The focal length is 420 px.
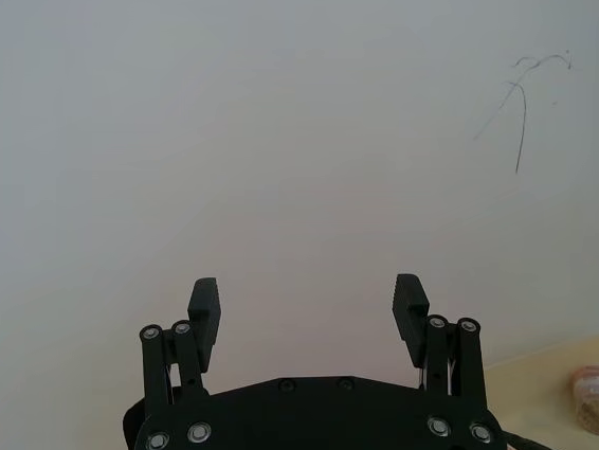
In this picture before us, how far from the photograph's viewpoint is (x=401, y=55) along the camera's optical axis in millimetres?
420

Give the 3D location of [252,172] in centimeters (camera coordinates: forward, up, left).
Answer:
(38.8, 4.9, 4.4)

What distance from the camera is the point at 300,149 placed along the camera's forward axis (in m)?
0.40

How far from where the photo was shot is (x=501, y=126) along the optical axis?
47.9cm

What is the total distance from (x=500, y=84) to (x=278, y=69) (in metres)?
0.26

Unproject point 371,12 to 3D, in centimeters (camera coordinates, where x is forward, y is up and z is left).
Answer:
(40.2, 20.3, -6.9)

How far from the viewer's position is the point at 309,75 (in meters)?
0.39

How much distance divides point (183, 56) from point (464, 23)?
28.9 cm

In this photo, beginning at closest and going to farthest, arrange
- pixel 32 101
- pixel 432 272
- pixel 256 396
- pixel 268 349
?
pixel 256 396, pixel 32 101, pixel 268 349, pixel 432 272

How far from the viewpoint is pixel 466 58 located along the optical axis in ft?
1.46

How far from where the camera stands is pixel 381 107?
16.60 inches

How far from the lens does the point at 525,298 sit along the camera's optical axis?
553mm

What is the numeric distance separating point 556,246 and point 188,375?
0.56 meters

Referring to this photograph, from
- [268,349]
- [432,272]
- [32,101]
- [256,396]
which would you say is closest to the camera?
[256,396]

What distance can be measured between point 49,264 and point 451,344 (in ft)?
1.07

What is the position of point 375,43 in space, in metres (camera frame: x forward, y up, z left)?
(0.408, 0.175, -0.073)

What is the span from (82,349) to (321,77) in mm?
332

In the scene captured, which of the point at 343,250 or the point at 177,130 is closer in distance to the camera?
the point at 177,130

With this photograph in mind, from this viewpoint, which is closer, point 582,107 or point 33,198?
point 33,198

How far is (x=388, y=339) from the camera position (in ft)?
1.54

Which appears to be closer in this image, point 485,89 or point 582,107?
point 485,89

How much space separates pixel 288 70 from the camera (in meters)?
0.39

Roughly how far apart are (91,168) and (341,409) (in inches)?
12.50
